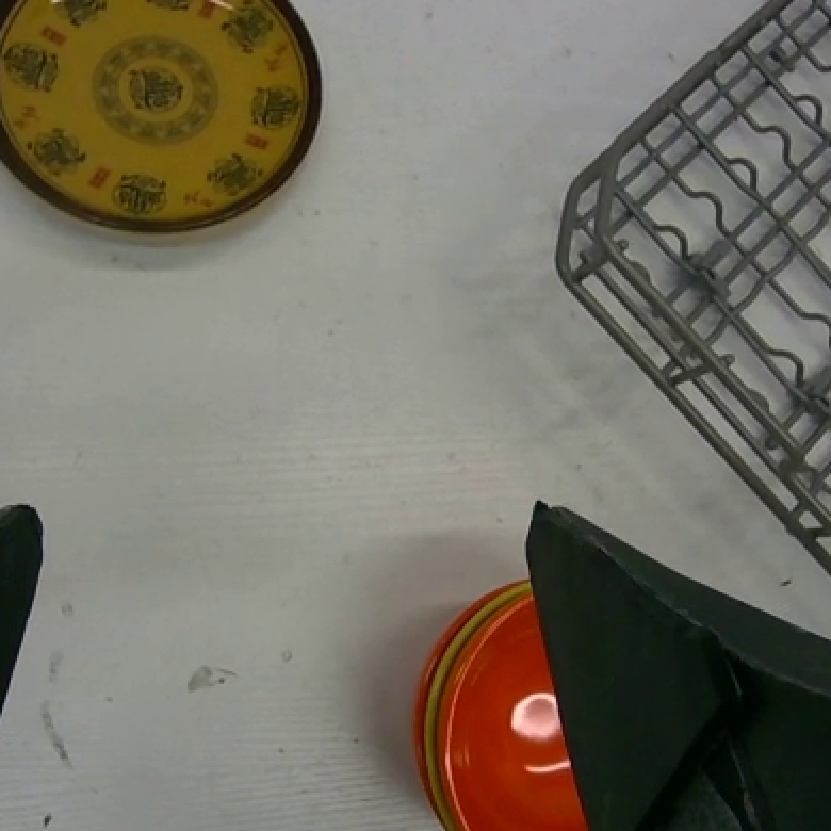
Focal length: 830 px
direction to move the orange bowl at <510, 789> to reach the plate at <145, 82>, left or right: left
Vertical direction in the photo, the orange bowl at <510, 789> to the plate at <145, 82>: up.
